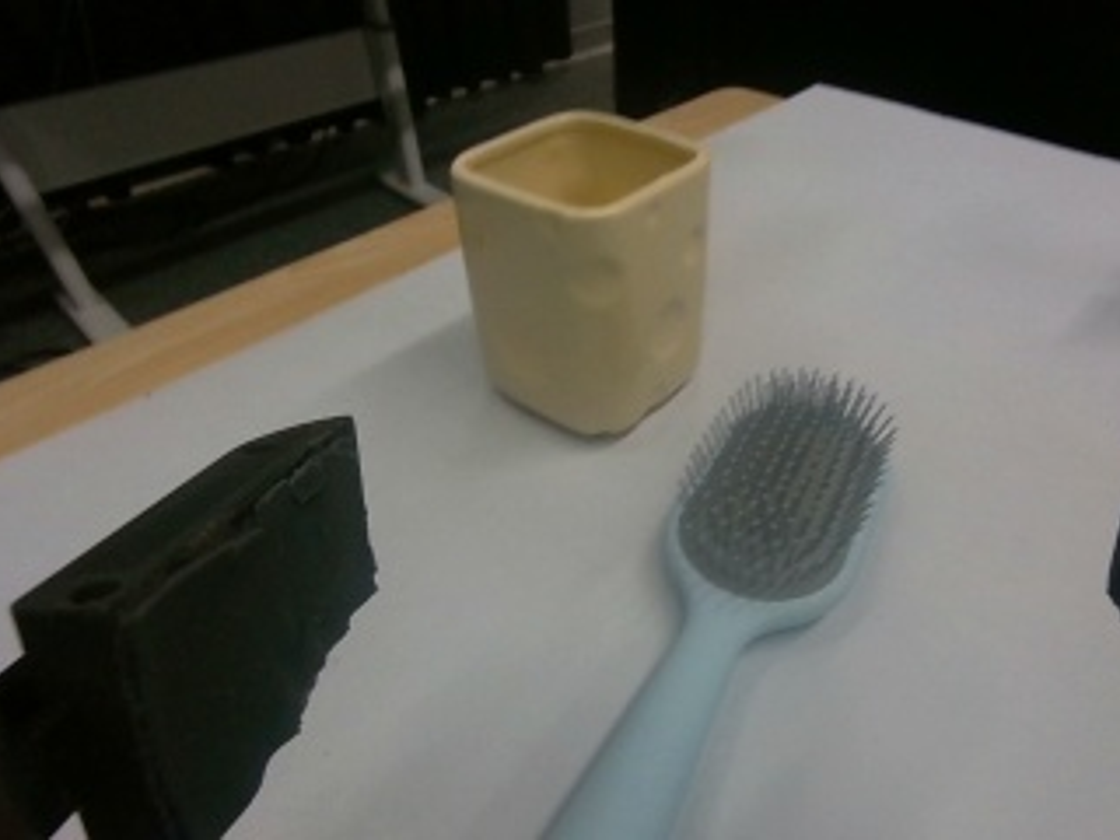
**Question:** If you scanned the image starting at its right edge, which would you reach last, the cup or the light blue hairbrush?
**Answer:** The cup

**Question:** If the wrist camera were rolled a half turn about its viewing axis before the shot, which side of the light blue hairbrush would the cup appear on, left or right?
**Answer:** Right

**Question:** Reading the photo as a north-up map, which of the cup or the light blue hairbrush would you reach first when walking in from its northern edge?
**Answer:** The cup

